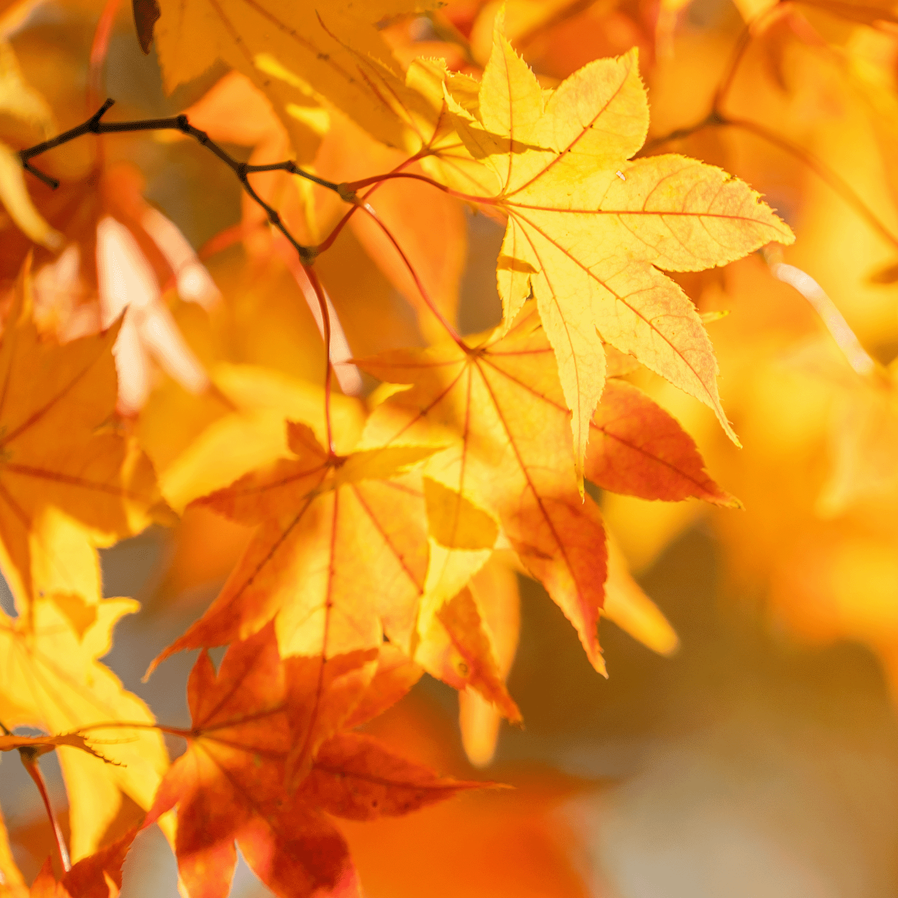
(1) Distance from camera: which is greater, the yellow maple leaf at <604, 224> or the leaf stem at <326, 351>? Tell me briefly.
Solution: The leaf stem is deeper.
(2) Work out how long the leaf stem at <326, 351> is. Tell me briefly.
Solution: I'd guess 3.1 centimeters.
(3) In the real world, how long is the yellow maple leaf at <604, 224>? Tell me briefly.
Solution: It's 6.3 centimeters long.
